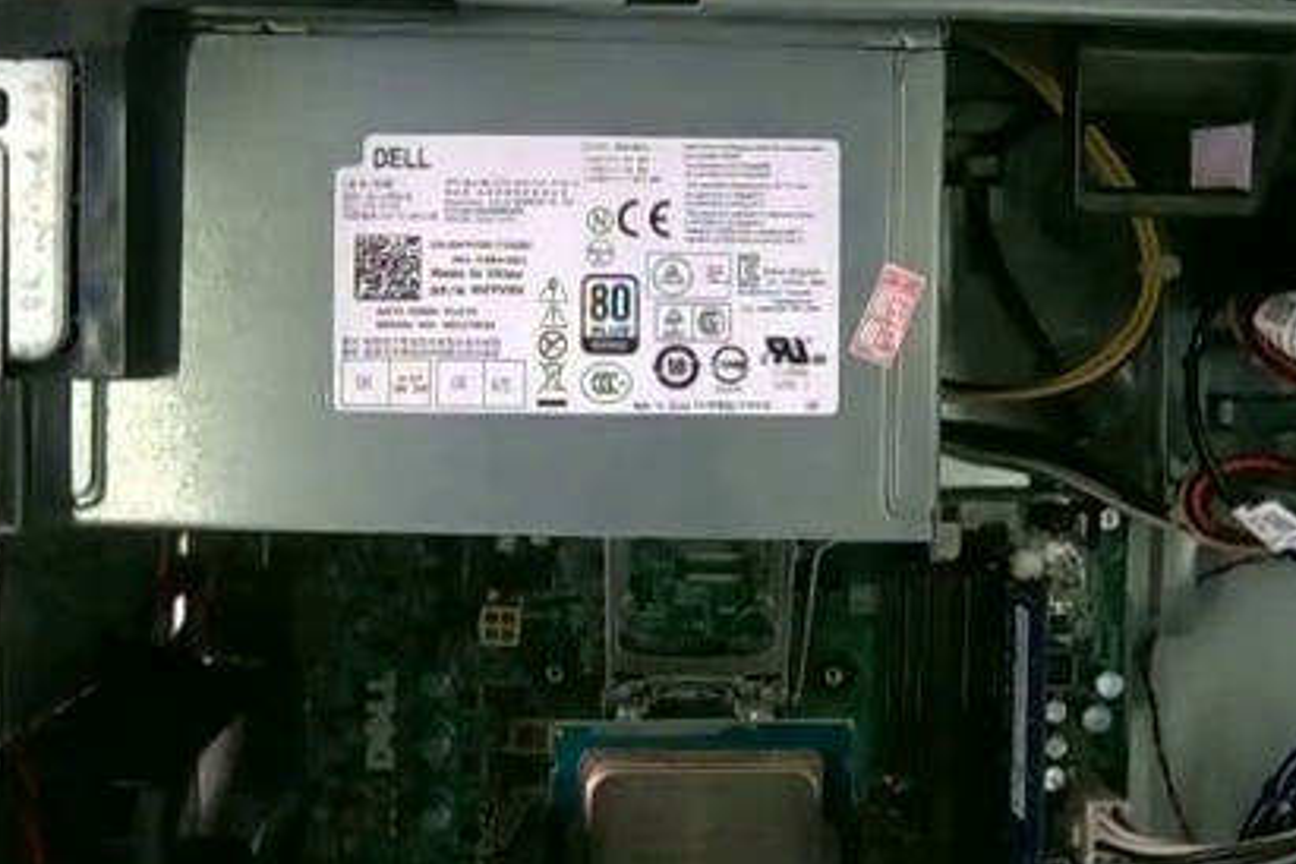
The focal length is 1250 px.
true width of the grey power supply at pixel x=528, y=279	3.1 in.
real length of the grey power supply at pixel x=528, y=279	4.5 in.
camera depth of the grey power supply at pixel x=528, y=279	7.6 in.
